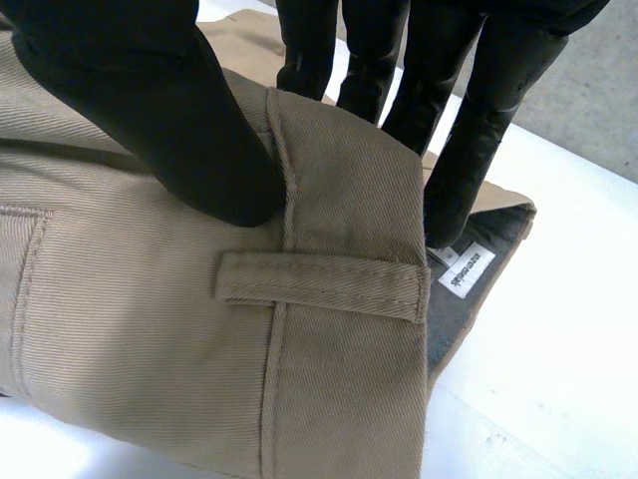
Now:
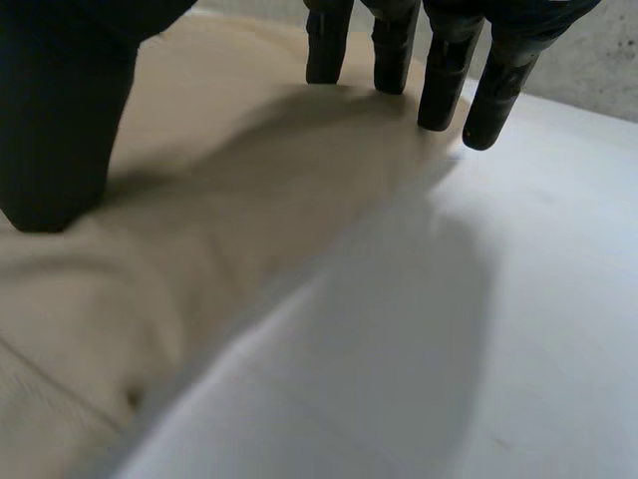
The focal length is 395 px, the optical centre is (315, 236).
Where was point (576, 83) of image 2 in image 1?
out of view
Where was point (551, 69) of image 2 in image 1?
out of view
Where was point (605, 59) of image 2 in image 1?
out of view
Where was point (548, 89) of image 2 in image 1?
out of view
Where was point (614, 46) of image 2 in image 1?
out of view
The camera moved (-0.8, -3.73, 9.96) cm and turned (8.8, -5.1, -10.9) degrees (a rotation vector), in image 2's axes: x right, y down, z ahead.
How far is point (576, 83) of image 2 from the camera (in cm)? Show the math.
Match in image 1: out of view, so can't triangulate
Estimated depth ≈ 48.6 cm
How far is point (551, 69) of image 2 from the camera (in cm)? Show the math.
Match in image 1: out of view, so can't triangulate
Estimated depth ≈ 49.9 cm
